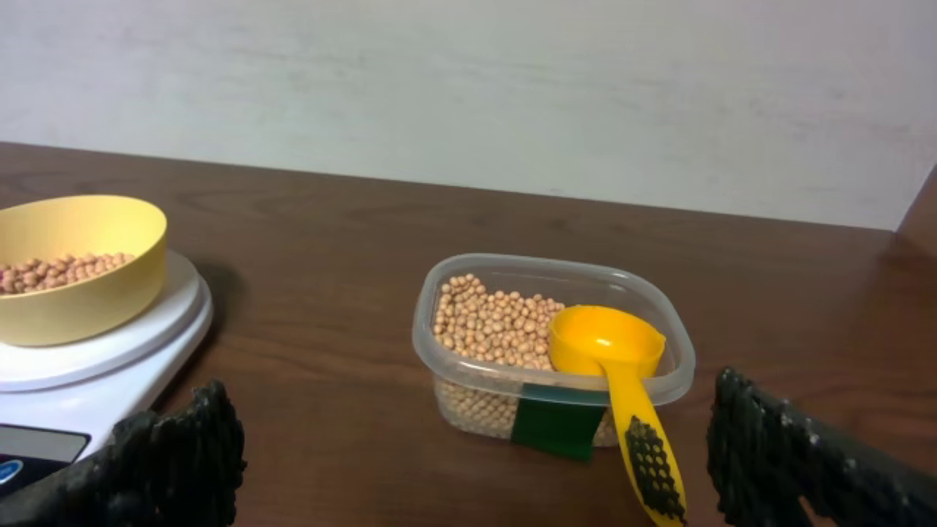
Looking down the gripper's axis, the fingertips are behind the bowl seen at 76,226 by 23 centimeters.
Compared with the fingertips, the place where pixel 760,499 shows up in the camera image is lower.
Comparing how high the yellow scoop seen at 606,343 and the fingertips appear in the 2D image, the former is higher.
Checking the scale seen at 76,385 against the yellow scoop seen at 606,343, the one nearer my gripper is the yellow scoop.
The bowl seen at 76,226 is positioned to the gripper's left.
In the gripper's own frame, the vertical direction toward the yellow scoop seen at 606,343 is down.
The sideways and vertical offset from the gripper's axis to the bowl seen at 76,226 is 27 centimeters left and 4 centimeters down.
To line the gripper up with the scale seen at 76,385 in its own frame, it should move 22 centimeters left and 11 centimeters down.
